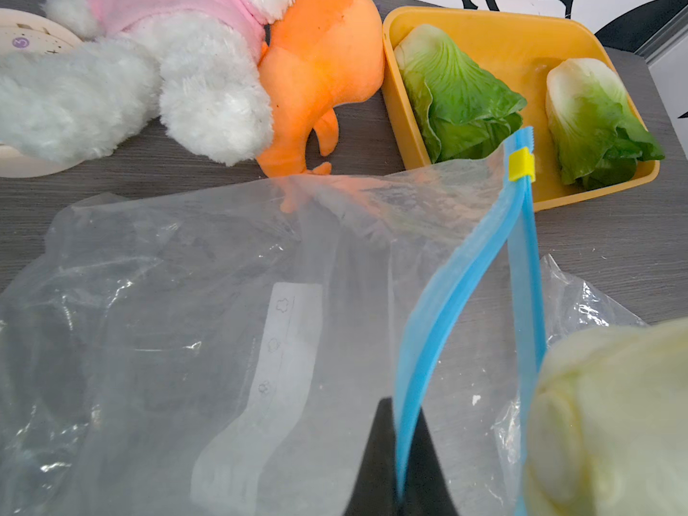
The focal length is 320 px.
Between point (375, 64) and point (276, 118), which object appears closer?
point (276, 118)

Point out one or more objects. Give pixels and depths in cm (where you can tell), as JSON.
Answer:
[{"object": "clear zipper bag", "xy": [222, 331]}, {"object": "yellow tray", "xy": [498, 28], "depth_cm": 37.5}]

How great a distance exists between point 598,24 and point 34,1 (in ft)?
2.619

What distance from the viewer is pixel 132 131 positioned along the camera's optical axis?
0.268 metres

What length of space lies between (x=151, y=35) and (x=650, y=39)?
0.845 meters

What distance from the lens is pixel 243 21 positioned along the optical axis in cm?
26.8

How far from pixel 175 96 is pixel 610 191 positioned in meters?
0.429

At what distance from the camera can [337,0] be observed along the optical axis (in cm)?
27.7

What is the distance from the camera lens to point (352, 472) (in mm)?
273

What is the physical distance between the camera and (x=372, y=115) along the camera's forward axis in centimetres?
37.3

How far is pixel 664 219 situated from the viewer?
0.426 meters

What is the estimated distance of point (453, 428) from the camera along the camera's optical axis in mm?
299

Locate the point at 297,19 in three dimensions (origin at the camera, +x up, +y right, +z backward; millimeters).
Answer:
(194, -39, -276)

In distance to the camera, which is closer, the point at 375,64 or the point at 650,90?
the point at 375,64

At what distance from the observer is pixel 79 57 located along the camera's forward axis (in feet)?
0.778

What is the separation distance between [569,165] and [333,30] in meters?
0.320

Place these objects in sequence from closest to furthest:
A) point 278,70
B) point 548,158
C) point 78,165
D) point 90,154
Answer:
point 90,154 < point 278,70 < point 78,165 < point 548,158

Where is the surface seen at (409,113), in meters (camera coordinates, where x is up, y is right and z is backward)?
(0.131, 0.064, -0.297)
